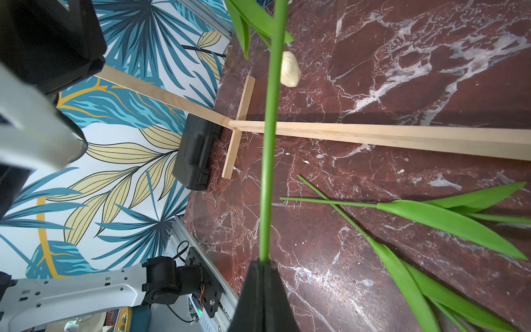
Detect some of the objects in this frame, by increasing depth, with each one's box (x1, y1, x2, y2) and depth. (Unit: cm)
wooden stand: [96, 65, 531, 179], 36.5 cm
black plastic case: [173, 114, 222, 191], 57.4 cm

